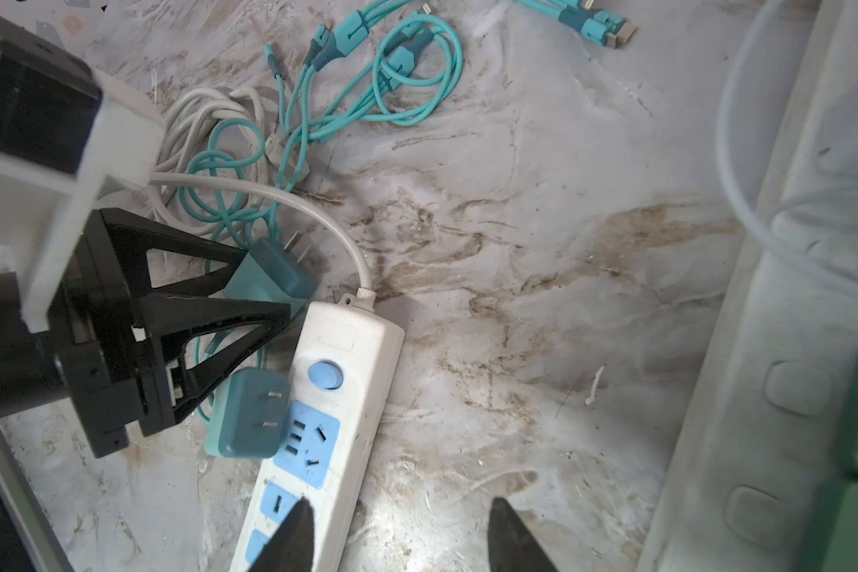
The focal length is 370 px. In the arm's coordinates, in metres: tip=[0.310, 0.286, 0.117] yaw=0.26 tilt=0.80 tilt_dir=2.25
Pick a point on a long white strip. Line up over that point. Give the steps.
Long white strip: at (732, 416)
Going straight down, the gripper lands at: (478, 469)
Error right in the picture: about 0.096 m
Error up in the picture: about 0.025 m
Picture right, in the arm's axes = (cos(yaw), sin(yaw)) = (cos(0.26), sin(0.26)) = (0.966, 0.257)
Picture up, in the arm's axes = (-sin(yaw), cos(yaw)) = (-0.257, 0.966)
Move = error right * picture right + error up * picture up = 0.096 * (0.966, 0.257) + 0.025 * (-0.257, 0.966) = (0.086, 0.049) m
Target = tip + move = (0.310, 0.286) + (0.086, 0.049) = (0.396, 0.335) m
Length of the move = sqrt(0.086^2 + 0.049^2) = 0.099 m
Lined up already (within 0.02 m)? 0.099 >= 0.02, so no
